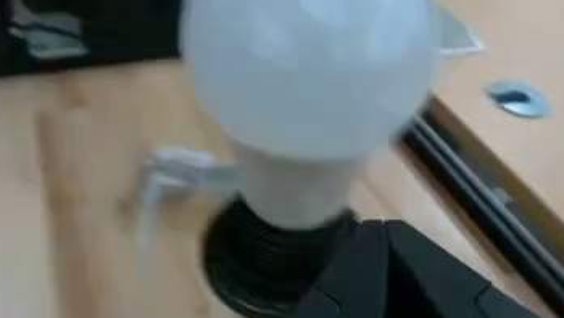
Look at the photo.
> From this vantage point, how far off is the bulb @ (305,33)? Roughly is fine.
14 centimetres.
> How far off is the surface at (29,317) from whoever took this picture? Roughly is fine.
36 centimetres.
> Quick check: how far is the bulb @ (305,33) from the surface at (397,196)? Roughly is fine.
35 centimetres.
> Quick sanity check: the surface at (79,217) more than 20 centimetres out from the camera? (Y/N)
Y.
